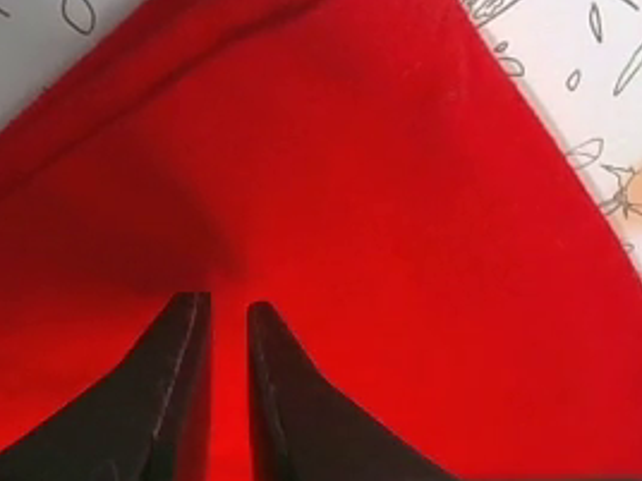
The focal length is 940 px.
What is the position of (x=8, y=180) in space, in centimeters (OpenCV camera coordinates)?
(-4.5, -0.9, 13.1)

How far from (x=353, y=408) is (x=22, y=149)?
6.2 cm

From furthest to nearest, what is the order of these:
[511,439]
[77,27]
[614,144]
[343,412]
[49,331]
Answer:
1. [511,439]
2. [614,144]
3. [49,331]
4. [77,27]
5. [343,412]

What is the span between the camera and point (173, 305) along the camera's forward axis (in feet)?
0.450

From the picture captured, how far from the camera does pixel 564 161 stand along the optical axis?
166 mm

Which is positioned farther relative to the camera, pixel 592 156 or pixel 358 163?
pixel 592 156

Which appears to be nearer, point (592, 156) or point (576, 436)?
point (592, 156)

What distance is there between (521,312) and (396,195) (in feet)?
0.140

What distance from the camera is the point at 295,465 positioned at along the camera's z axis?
83 mm

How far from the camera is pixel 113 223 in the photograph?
14.0cm

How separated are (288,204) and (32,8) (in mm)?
50

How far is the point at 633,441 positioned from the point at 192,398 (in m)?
0.135

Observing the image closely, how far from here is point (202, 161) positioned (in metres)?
0.138

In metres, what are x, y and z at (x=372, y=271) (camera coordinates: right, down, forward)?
(0.009, 0.005, 0.165)

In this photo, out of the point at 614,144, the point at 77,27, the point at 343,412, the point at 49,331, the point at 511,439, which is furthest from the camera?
the point at 511,439

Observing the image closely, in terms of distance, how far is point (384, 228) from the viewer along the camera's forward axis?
15.9 centimetres

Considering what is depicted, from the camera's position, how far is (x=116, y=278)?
0.480 ft

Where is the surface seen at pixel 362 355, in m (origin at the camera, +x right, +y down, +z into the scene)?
(0.007, 0.021, 0.177)

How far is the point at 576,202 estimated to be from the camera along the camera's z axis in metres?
0.173

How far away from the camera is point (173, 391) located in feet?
0.339

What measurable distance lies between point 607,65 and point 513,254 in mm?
36
